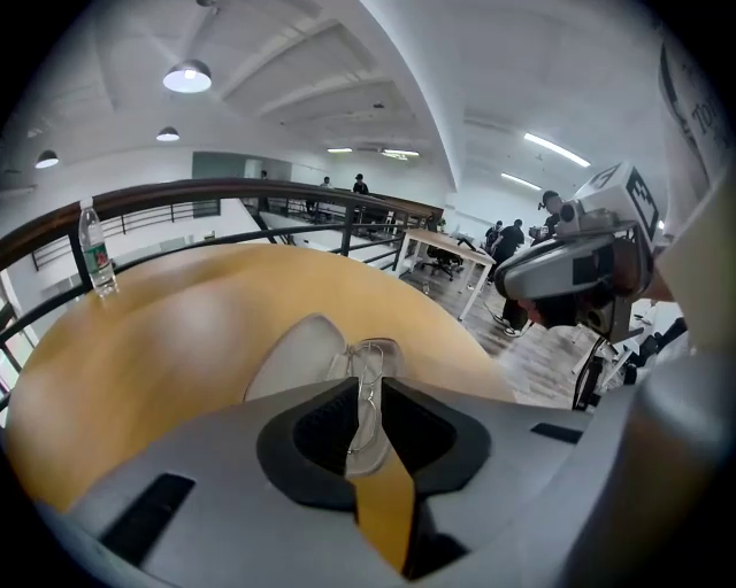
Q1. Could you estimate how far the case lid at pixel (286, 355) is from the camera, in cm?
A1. 16.5 centimeters

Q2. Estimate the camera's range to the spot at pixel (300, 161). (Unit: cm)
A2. 493.4 centimeters

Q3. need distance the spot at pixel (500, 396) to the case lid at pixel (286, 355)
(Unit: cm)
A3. 31.5 centimeters

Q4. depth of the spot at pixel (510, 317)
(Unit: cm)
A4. 205.2 centimeters

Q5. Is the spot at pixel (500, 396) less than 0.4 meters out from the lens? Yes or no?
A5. yes

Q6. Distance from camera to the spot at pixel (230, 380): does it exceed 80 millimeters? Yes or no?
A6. yes

